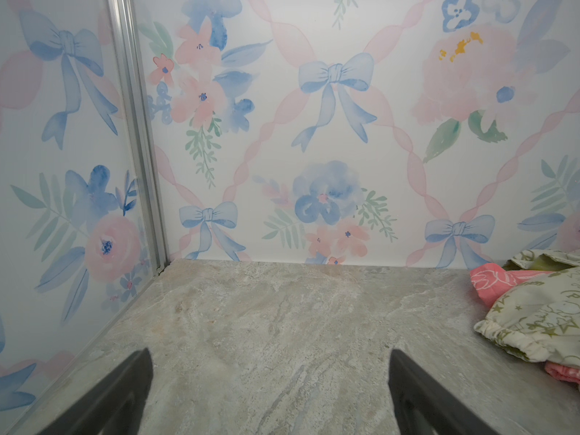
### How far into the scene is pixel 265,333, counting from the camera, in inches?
~14.1 in

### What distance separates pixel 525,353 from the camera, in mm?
~303 mm

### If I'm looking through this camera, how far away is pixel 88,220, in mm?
~376 mm

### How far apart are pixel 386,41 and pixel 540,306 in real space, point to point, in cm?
~45.5 cm

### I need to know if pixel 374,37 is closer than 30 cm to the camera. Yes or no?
no

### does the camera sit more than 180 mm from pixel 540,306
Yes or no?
yes

